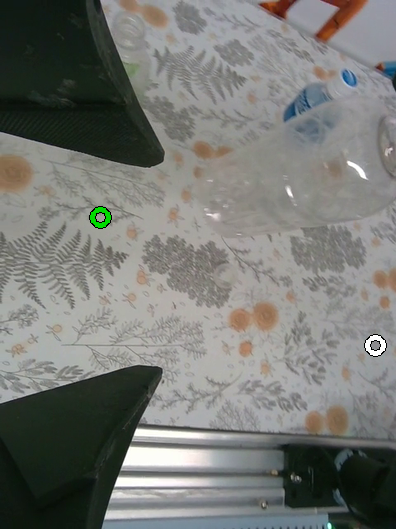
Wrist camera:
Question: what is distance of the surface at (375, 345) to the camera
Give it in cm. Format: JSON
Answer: {"value_cm": 50.9}

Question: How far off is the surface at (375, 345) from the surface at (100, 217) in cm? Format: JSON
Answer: {"value_cm": 45.7}

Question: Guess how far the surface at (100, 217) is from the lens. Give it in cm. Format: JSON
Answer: {"value_cm": 39.8}

